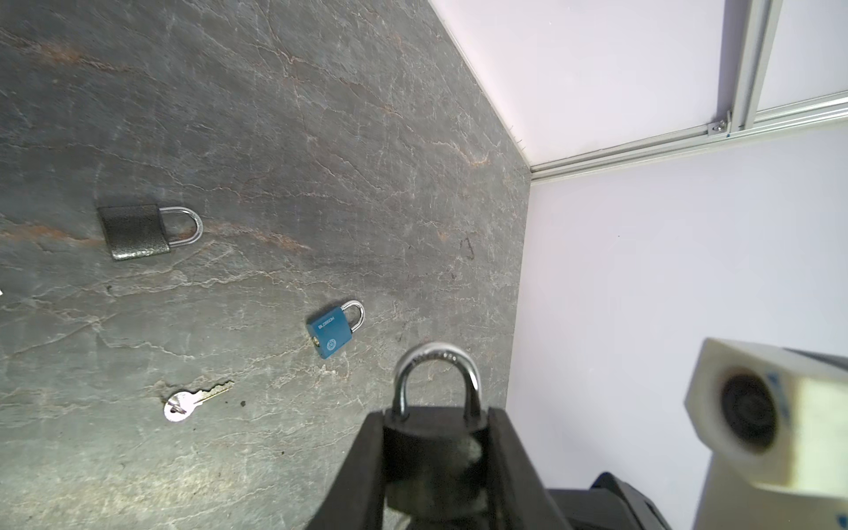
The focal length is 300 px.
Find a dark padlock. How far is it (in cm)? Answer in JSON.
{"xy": [434, 438], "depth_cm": 7.8}
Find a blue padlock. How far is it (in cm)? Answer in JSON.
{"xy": [331, 332], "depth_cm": 29.3}
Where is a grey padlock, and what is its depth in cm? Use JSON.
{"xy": [134, 227], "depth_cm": 18.9}
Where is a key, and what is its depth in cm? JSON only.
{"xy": [183, 402], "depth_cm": 21.4}
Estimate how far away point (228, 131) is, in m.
0.242
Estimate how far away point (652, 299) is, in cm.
58.1
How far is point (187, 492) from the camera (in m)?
0.216
